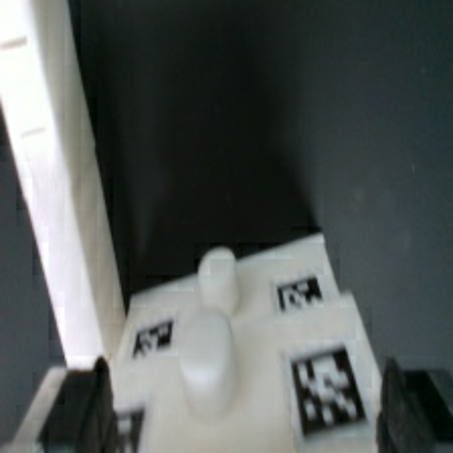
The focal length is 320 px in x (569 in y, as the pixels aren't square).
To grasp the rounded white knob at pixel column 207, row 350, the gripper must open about 2 centimeters.
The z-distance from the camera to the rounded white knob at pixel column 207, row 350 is 12 centimeters.
